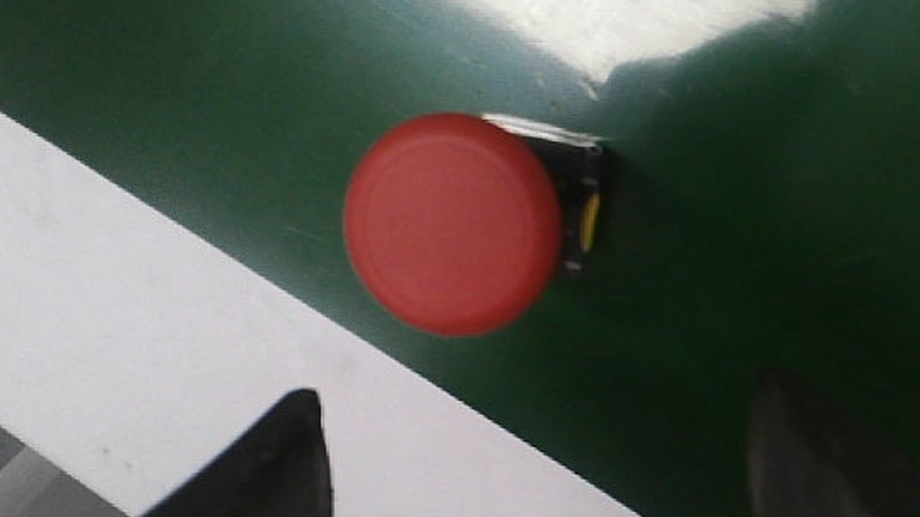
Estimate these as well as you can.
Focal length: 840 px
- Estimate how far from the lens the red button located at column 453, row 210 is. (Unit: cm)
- I'd say 13.3 centimeters.
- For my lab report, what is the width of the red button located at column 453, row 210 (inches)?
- The red button located at column 453, row 210: about 1.4 inches.
